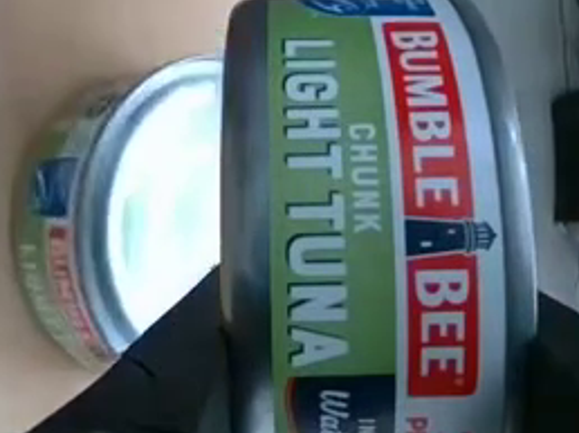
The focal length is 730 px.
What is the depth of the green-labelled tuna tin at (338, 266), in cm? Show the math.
Real size ≈ 3.4 cm
Opposite edges: (220, 268), (530, 263)
Size in pixels = √((530 - 220)² + (268 - 263)²) = 310 px
Depth = focal length · real size / size in pixels = 730 · 3.4 / 310 = 8.0 cm
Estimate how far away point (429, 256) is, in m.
0.080
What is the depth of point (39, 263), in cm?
16.9
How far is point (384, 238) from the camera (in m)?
0.080
